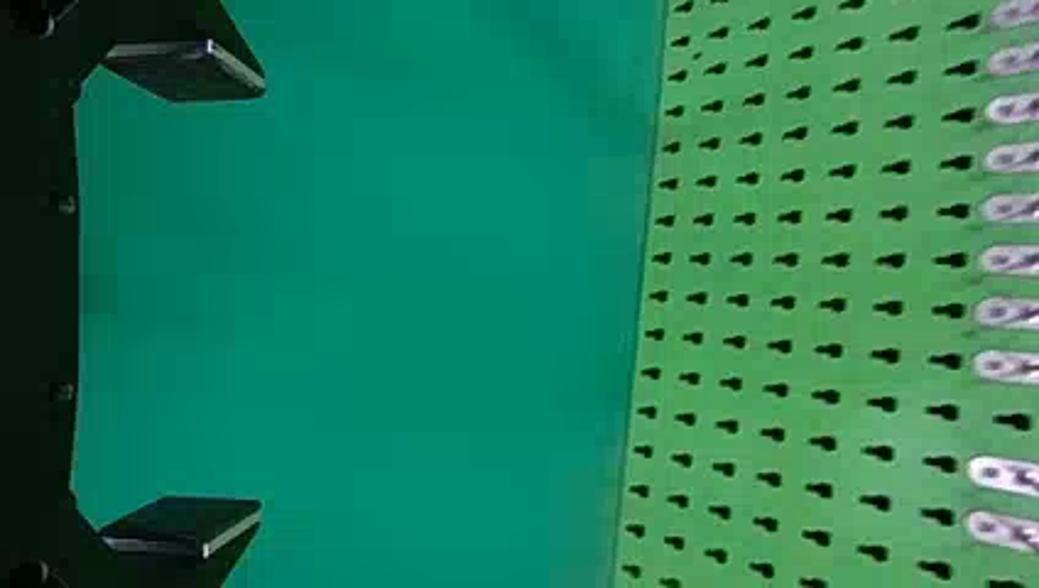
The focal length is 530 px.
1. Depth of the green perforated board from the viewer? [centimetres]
57.8
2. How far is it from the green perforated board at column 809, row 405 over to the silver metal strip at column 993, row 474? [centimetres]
15.9
